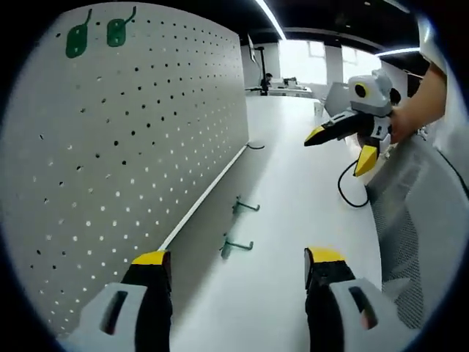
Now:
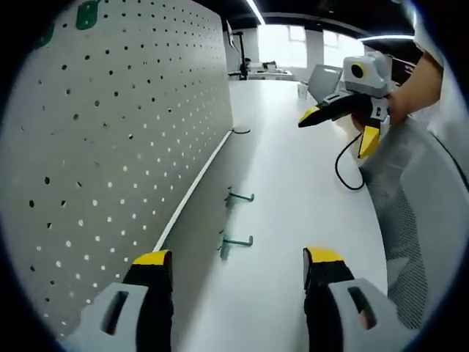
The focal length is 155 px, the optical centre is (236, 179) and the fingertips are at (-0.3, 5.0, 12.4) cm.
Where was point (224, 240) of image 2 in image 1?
[226, 242]
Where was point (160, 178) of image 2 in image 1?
[166, 192]
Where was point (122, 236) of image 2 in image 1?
[125, 240]
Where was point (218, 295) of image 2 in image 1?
[217, 293]
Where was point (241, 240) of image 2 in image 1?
[242, 244]
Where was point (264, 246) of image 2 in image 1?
[265, 251]
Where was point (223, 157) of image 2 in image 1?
[236, 170]
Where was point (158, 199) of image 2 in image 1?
[163, 210]
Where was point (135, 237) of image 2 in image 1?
[136, 243]
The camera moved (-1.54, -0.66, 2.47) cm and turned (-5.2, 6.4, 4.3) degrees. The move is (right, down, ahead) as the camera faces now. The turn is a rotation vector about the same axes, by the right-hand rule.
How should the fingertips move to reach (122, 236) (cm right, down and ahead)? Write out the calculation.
In image 1: (125, 240)
Lens distortion: too large to triangulate
Depth by eye ≈ 13.4 cm
Right of the camera ≈ -13.0 cm
Down from the camera ≈ 6.6 cm
From the fingertips = (right, down, depth) - fingertips = (-13.0, 6.6, 13.4) - (-0.3, 5.0, 12.4) = (-12.7, 1.6, 1.0) cm
Between the fingers? no
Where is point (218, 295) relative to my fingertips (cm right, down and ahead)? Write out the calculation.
In image 1: (217, 293)
Lens distortion: too large to triangulate
Depth by eye ≈ 14.8 cm
Right of the camera ≈ -2.2 cm
Down from the camera ≈ 14.0 cm
From the fingertips = (right, down, depth) - fingertips = (-2.2, 14.0, 14.8) - (-0.3, 5.0, 12.4) = (-1.9, 9.0, 2.4) cm
Between the fingers? no
